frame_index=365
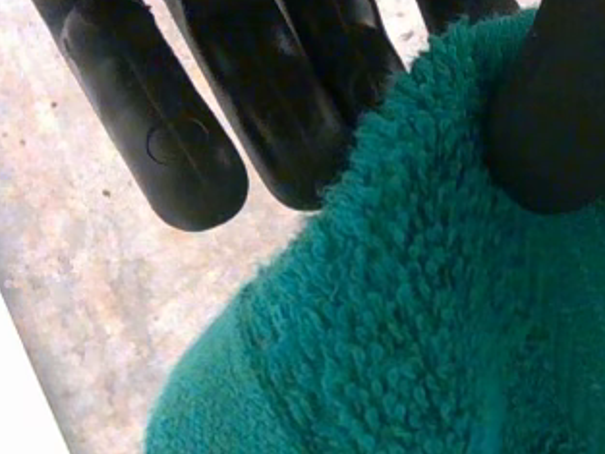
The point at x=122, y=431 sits 28.2 inches from the camera.
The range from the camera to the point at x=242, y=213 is 27.6 inches.
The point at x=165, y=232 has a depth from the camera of 27.9 inches.
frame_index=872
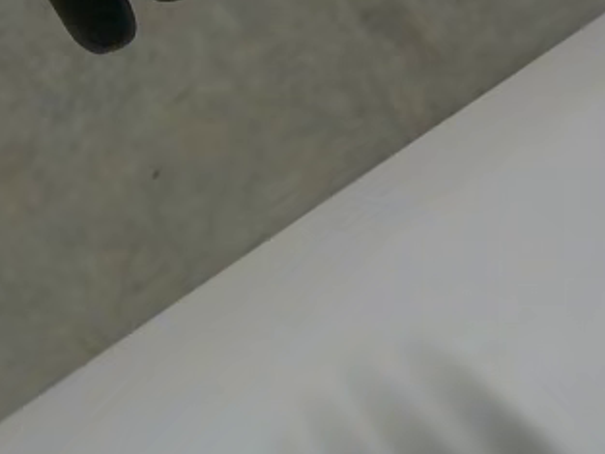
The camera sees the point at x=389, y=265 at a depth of 19.1 inches.
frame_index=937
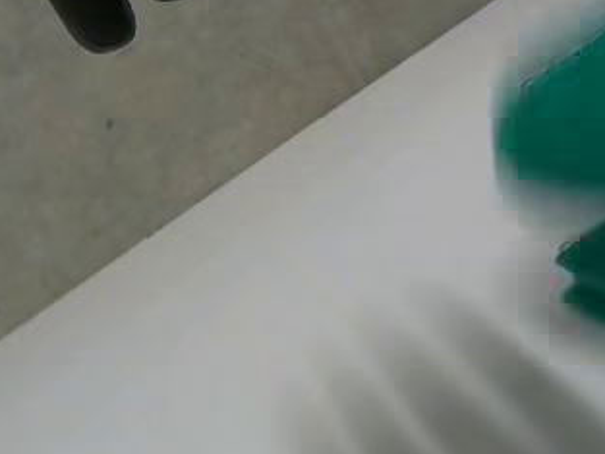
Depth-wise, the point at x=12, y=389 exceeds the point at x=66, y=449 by 5.1 inches.
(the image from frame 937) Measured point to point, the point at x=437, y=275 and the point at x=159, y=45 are 15.4 inches apart.
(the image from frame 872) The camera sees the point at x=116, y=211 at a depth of 25.3 inches.
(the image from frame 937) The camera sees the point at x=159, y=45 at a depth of 26.2 inches.
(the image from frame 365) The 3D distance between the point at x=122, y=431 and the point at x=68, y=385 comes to 2.6 inches.
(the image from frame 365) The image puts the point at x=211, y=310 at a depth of 27.8 inches.
